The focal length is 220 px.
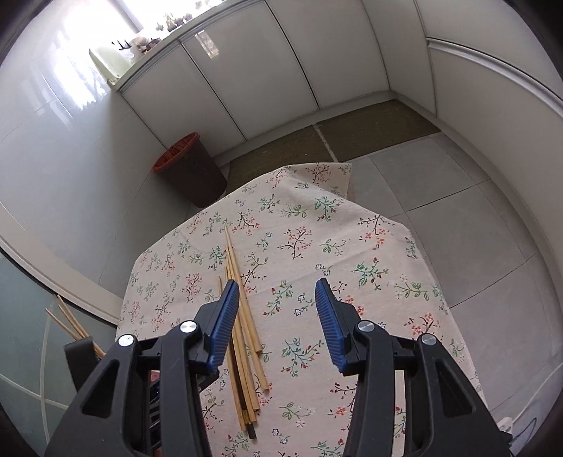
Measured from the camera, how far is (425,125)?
2.257 feet

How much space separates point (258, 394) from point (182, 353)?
0.21 meters

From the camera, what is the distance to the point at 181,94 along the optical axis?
2.604 feet

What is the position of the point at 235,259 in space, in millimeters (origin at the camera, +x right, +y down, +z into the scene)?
(-67, 43, 348)

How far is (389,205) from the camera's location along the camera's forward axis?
580mm

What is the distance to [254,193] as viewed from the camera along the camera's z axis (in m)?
0.41

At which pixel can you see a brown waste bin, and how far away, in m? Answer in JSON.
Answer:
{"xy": [190, 172], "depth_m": 0.850}

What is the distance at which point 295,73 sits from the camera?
77.9 cm

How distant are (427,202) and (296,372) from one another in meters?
0.58

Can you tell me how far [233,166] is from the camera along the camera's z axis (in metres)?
1.10

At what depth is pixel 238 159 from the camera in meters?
1.12

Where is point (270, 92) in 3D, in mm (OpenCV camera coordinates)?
(-30, -651, 850)

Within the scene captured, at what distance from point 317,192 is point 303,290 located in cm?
16.7

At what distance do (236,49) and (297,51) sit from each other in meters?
0.26

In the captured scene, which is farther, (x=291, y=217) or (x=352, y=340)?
(x=291, y=217)

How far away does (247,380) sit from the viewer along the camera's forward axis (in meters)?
0.22

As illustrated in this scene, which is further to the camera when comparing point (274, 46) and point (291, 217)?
point (274, 46)

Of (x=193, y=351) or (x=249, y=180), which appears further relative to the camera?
(x=249, y=180)
